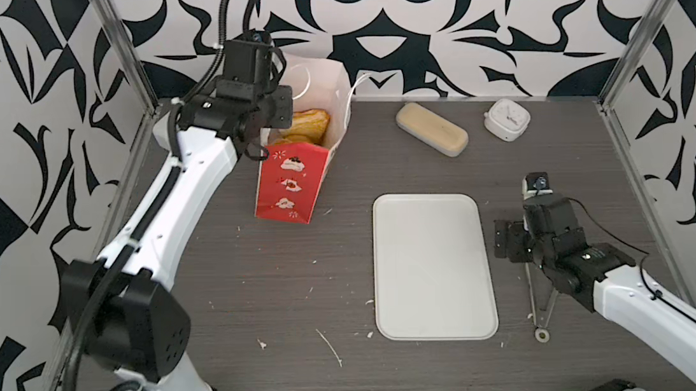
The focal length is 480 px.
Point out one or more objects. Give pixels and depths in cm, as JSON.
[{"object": "beige oblong sponge block", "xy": [425, 127], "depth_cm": 114.0}, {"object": "small white lidded container", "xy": [507, 119], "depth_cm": 114.8}]
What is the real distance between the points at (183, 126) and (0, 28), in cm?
45.1
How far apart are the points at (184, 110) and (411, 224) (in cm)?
56.4
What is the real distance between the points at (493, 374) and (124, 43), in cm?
103.7
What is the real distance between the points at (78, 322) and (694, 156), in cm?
107.1
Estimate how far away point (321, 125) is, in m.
0.983
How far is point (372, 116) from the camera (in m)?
1.187
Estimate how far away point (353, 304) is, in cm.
90.0
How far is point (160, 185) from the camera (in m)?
0.501
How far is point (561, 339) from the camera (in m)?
0.840
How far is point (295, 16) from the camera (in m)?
1.099
